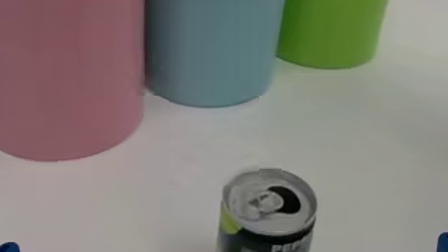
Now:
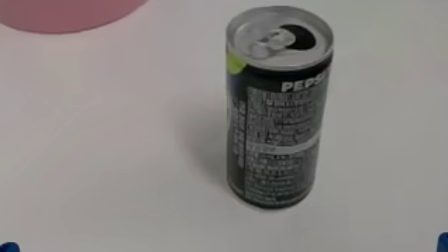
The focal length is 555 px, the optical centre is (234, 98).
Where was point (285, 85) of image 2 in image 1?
[274, 247]
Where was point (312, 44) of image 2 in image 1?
[297, 207]
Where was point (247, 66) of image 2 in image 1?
[242, 229]
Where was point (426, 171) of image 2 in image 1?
out of view
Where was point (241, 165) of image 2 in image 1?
out of view
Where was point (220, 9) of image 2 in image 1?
[204, 142]
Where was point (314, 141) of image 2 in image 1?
out of view
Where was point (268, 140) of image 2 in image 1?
out of view
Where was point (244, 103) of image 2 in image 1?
out of view
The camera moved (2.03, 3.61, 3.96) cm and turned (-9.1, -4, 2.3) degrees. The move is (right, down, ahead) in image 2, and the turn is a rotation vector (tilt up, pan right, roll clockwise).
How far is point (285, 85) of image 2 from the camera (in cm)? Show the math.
Match in image 1: (274, 247)
Lens distortion: small
With the camera's turn undone = (274, 247) rotated by (9.1, 4, -2.3) degrees = (316, 154)
Parallax in y = 154 - 85 = 69 px
Pixels from centre = 154 - 98 = 56 px
Depth = (focal length × move down - pixels from centre × move ahead) / parallax = (555 × 3.61 - 56 × 3.96) / 69 = (2003.55 - 221.76) / 69 = 1781.79 / 69 = 25.8 cm
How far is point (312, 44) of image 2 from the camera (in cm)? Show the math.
Match in image 1: (297, 207)
Lens distortion: small
With the camera's turn undone = (297, 207) rotated by (9.1, 4, -2.3) degrees = (338, 115)
Parallax in y = 115 - 44 = 71 px
Pixels from centre = 115 - 98 = 17 px
Depth = (focal length × move down - pixels from centre × move ahead) / parallax = (555 × 3.61 - 17 × 3.96) / 71 = (2003.55 - 67.32) / 71 = 1936.23 / 71 = 27.3 cm
